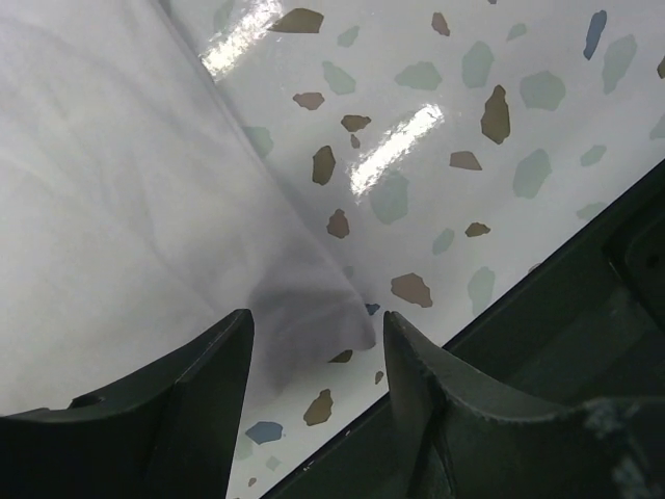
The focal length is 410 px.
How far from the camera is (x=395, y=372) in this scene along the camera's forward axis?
120 millimetres

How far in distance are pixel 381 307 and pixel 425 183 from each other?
53mm

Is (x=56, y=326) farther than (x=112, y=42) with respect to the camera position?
Yes

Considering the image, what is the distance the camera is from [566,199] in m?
0.166

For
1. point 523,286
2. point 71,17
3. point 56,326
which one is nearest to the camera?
point 71,17

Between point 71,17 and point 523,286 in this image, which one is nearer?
point 71,17

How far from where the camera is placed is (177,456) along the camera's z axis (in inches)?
3.03

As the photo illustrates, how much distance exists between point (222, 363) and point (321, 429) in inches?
3.60

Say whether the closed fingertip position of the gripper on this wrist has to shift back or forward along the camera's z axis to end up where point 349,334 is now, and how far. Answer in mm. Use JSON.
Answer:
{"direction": "forward", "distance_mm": 20}

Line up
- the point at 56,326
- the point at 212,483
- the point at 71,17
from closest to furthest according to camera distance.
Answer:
1. the point at 212,483
2. the point at 71,17
3. the point at 56,326

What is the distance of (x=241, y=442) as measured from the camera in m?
0.176

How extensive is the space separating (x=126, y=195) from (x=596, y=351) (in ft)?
0.687

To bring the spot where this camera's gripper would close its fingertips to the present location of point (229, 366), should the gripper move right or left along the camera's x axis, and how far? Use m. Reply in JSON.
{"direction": "left", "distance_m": 0.023}

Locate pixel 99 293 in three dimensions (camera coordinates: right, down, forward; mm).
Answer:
(-89, 15, 148)

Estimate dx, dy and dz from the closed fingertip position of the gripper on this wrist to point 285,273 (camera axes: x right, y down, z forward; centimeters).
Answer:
(-1.3, -1.6, 0.9)

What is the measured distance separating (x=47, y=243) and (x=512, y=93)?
17.7 cm

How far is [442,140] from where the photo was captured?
151 millimetres

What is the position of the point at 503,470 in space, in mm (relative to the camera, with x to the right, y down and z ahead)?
(21, 28, 52)

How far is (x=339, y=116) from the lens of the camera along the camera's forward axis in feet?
0.471

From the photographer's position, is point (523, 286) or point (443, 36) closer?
point (443, 36)

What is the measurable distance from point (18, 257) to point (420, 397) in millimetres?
144

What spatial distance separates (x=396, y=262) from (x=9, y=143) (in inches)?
5.50

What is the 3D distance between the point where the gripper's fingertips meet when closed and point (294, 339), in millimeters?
23

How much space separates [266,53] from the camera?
0.134 metres

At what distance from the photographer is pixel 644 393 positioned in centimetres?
19.5

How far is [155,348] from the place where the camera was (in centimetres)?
15.8

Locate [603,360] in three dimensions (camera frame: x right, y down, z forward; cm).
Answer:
(12.3, 5.0, 18.7)
